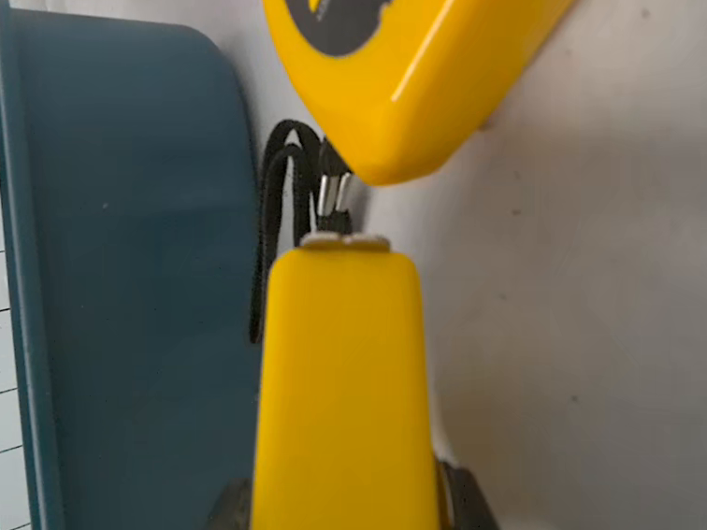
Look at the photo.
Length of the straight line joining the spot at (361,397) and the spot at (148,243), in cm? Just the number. 10
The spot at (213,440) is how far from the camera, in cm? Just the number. 17
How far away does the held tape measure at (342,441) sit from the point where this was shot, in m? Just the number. 0.08
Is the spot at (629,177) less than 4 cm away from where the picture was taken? No.
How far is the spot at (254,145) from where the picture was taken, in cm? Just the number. 19
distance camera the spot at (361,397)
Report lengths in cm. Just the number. 8
